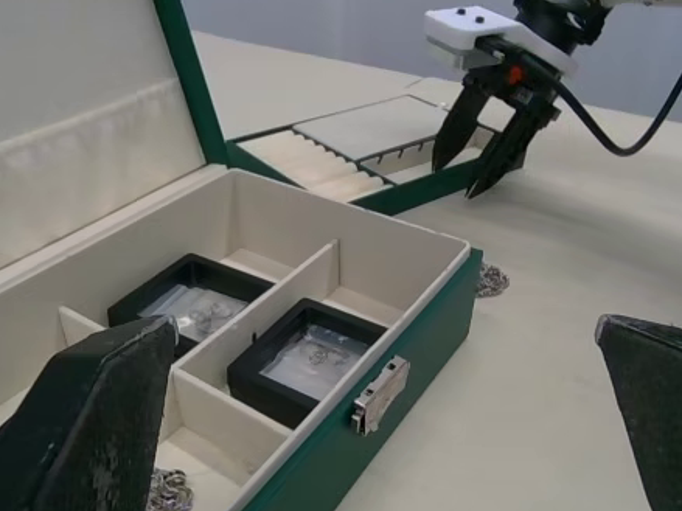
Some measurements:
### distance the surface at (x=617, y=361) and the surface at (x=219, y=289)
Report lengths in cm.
27 cm.

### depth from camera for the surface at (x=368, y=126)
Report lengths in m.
0.58 m.

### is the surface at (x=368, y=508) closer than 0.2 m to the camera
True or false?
False.

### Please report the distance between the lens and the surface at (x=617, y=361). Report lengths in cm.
10 cm.

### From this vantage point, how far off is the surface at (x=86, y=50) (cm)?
31 cm.

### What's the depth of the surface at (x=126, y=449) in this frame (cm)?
8 cm.

